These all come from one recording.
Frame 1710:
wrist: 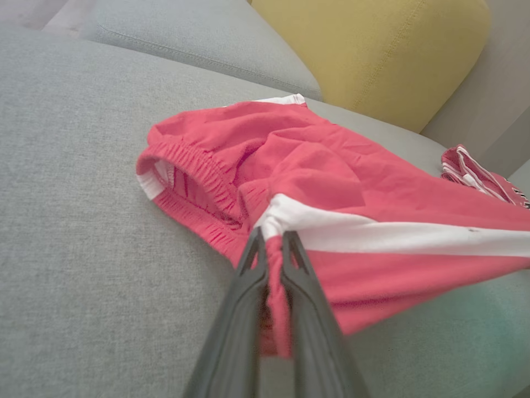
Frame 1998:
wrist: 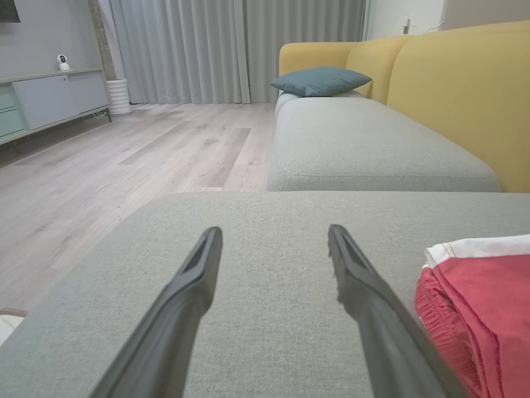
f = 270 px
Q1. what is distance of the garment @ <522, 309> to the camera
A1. 158mm

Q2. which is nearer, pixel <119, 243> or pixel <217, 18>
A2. pixel <119, 243>

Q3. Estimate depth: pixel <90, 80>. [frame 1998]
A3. 2495mm

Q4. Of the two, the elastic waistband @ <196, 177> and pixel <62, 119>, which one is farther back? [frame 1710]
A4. pixel <62, 119>

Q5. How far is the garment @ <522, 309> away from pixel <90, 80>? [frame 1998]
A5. 3144mm

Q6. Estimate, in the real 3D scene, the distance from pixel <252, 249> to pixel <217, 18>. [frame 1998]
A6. 3758mm

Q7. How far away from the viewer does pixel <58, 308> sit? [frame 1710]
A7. 132mm

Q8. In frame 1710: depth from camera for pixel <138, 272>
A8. 158mm

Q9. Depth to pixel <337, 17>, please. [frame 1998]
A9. 3222mm

